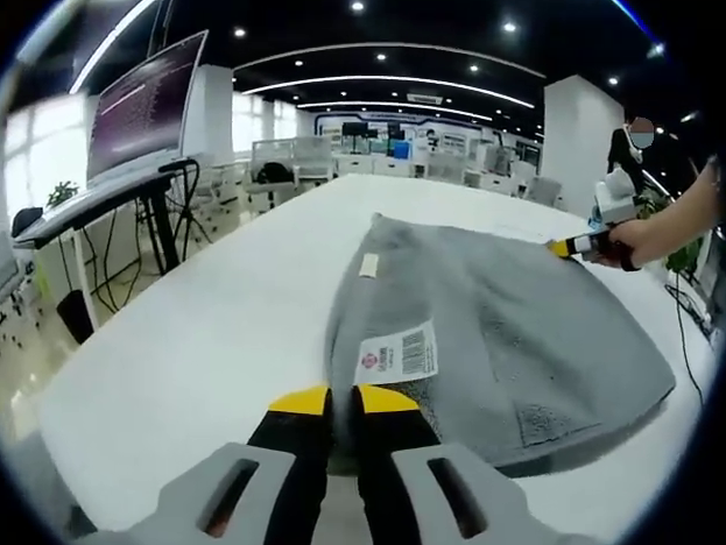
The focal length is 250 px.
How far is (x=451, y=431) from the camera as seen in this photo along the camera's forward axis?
0.316 ft

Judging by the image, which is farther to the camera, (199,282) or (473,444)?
(199,282)

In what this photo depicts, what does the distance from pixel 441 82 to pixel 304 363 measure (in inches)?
228.25

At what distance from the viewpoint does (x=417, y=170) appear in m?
2.664

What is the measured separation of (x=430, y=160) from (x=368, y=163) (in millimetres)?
702

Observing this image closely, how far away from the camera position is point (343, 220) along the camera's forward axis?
0.396 metres

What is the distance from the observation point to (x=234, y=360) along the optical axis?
0.138 m

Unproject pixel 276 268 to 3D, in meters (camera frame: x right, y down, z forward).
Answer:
(-0.089, -0.004, 0.246)

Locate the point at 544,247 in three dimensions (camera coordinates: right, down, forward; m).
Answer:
(0.323, -0.045, 0.350)

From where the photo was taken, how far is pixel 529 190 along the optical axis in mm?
2259

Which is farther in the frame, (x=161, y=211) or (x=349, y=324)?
(x=161, y=211)

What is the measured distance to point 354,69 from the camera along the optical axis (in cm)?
385.6

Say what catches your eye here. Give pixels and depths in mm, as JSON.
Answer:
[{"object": "white bench", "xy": [210, 330], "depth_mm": 158}, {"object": "folded grey terry towel", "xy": [490, 330], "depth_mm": 163}]

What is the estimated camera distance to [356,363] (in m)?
0.135

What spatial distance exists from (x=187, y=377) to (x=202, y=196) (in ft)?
9.873

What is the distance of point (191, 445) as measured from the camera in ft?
0.263

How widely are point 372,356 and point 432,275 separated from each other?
12.2 centimetres

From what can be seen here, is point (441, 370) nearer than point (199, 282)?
Yes
